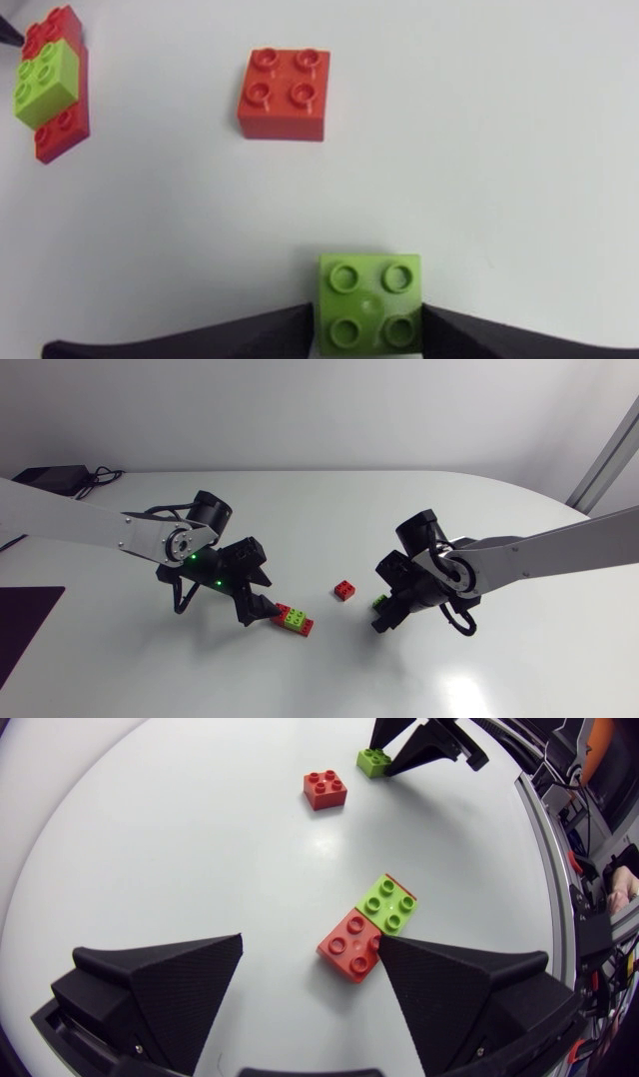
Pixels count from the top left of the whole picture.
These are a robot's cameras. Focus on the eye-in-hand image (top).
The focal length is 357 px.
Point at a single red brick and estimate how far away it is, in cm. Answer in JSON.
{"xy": [285, 89], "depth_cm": 11.8}
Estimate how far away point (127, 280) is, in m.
0.112
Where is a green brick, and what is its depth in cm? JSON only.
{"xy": [371, 303], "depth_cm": 9.9}
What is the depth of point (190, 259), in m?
0.117
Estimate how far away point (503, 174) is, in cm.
14.2
